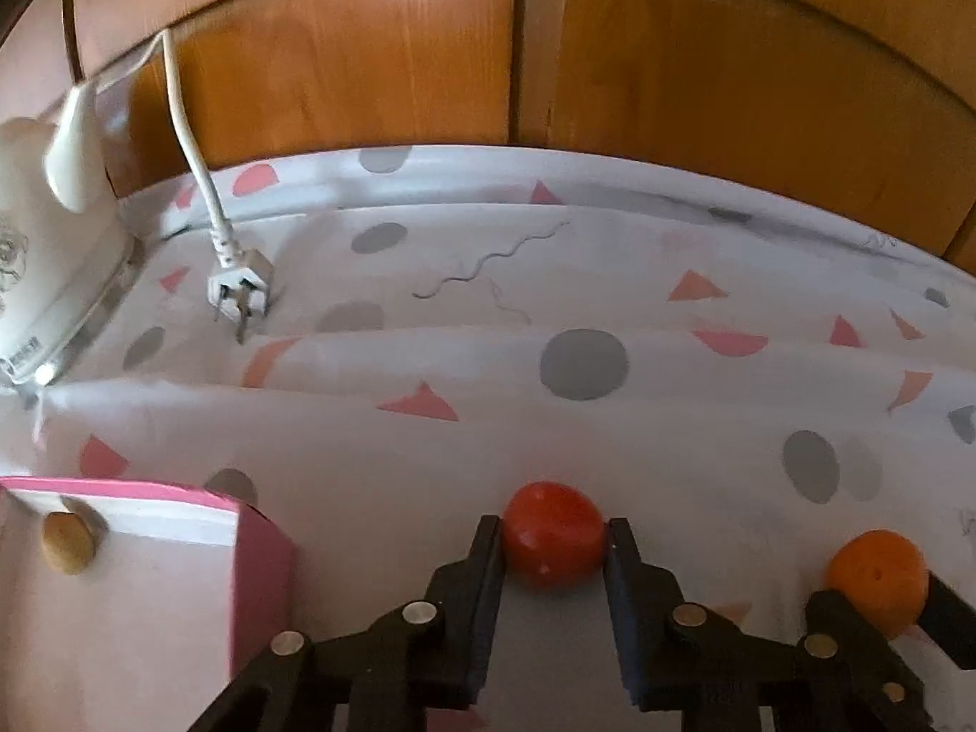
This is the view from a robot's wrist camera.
Is the red tomato @ <552, 532> too wide to grasp if the fingers open to 1 cm?

yes

which direction does the orange @ <878, 577> need to be dragged to reach the pink box @ <248, 559>, right or left?

left

Keeping the red tomato @ <552, 532> where it is, which way must the pink box @ <248, 559> be moved to reach it, right or left?

right

